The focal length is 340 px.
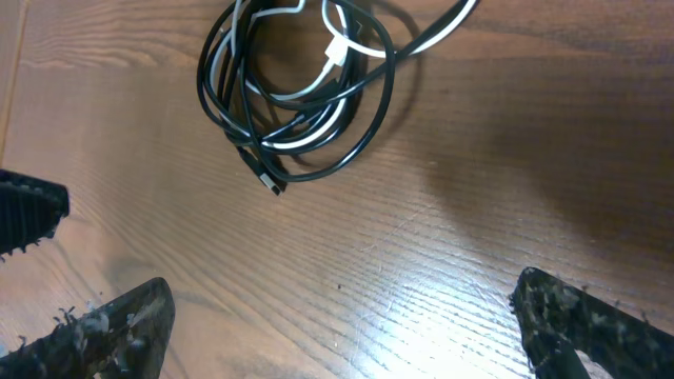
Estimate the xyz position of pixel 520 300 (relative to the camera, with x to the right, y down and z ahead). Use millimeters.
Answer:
(49, 30, 90)

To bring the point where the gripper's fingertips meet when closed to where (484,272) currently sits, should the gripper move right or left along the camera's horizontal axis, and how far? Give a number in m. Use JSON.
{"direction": "right", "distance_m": 0.067}

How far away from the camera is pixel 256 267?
0.231 metres

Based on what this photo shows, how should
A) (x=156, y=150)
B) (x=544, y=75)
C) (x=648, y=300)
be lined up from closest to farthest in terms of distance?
(x=648, y=300)
(x=544, y=75)
(x=156, y=150)

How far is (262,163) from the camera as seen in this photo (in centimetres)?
22.4

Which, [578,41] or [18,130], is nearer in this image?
[578,41]

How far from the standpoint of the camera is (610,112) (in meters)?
0.130

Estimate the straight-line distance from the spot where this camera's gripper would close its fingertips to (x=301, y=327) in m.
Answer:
0.123

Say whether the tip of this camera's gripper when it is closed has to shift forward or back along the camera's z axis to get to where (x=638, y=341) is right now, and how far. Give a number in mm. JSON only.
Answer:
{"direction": "back", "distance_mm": 33}

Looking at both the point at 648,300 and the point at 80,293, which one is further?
the point at 80,293

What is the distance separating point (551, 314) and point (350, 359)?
0.133m

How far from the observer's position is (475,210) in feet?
0.509

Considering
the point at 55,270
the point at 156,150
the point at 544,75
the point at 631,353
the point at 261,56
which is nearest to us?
the point at 631,353

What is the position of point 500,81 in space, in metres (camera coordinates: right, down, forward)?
(0.075, -0.048, 0.153)

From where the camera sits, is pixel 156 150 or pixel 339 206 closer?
pixel 339 206

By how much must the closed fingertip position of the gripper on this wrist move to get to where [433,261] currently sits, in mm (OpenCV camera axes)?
(48, 1, 69)

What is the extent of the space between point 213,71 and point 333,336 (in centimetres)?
19.7

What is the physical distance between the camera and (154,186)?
0.313 metres

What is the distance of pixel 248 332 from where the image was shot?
23.1 cm

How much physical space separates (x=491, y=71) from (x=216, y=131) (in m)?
0.199

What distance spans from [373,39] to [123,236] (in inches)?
12.02

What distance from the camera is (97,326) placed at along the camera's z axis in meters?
0.069

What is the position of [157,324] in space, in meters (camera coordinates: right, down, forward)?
(-0.044, 0.034, 0.085)

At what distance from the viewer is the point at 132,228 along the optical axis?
331mm

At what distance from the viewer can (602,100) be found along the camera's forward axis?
13.1 centimetres

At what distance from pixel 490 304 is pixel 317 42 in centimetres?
17.7

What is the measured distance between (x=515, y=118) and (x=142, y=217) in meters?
0.317
